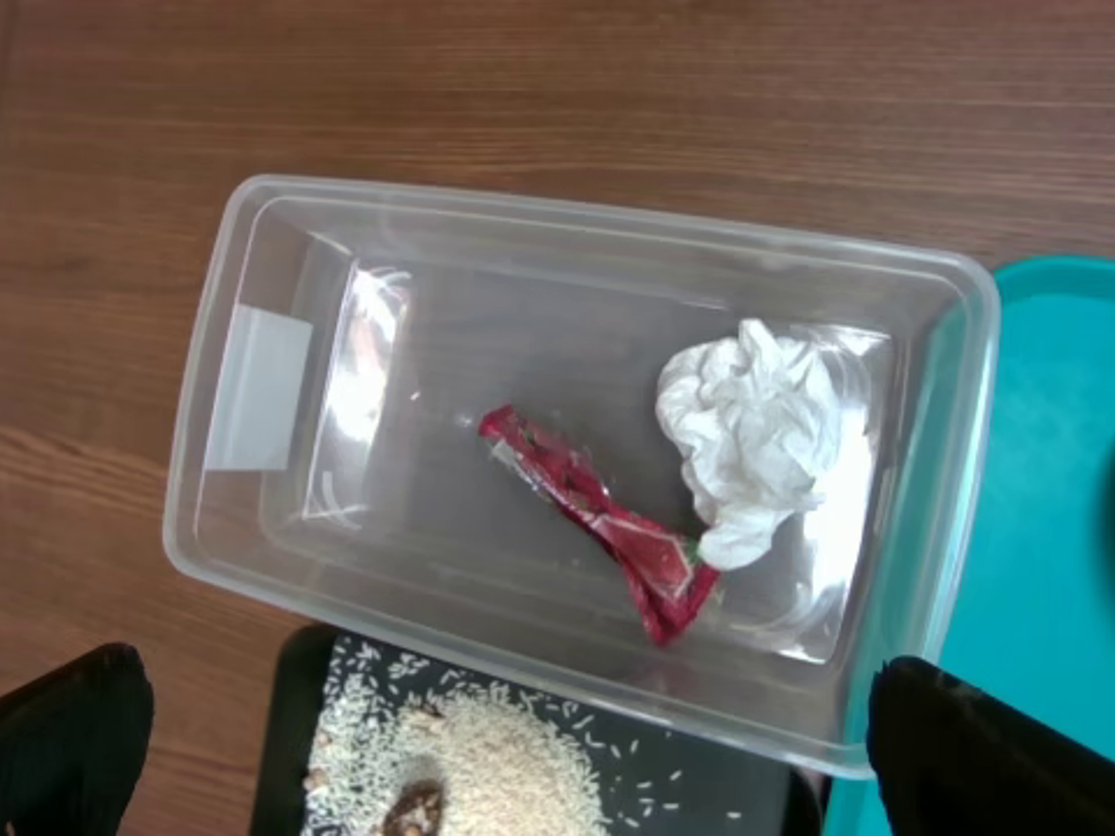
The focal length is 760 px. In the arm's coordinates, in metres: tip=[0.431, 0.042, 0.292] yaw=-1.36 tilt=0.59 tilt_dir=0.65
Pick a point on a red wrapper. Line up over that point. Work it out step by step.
Red wrapper: pixel (653, 553)
Going straight down, the gripper lands at: (668, 533)
Error right in the image ≈ -0.006 m
Error up in the image ≈ -0.010 m
Image right, in the arm's axes = (cos(yaw), sin(yaw)) = (cos(-1.36), sin(-1.36)) = (0.209, -0.978)
Image up, in the arm's axes = (-sin(yaw), cos(yaw)) = (0.978, 0.209)
Move = error right × image right + error up × image up = -0.006 × (0.209, -0.978) + (-0.010) × (0.978, 0.209) = (-0.011, 0.004) m
Goal = tip + move = (0.431, 0.042) + (-0.011, 0.004) = (0.420, 0.046) m
Length of the move = √((-0.011)² + 0.004²) = 0.012 m
Already lined up (within 0.02 m)? 0.012 < 0.02, so yes
